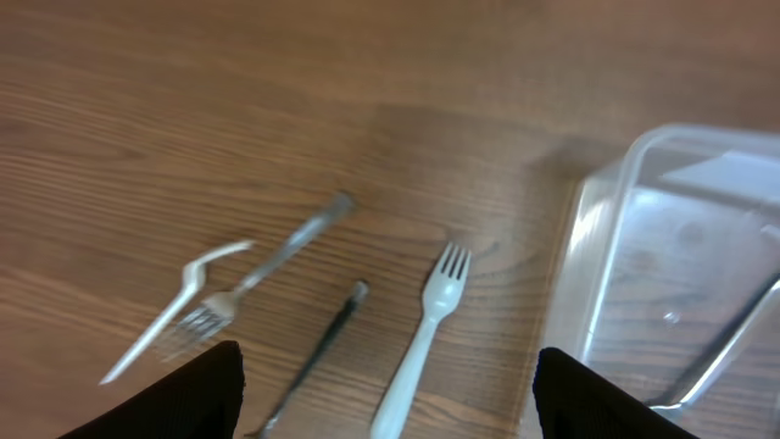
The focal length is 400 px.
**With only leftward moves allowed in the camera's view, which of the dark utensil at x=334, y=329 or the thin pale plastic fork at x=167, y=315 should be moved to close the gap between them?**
the dark utensil

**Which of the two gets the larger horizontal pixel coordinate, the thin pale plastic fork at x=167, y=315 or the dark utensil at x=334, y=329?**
the dark utensil

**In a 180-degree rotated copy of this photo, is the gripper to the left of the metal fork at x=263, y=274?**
yes

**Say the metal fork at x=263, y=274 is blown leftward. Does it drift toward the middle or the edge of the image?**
the edge

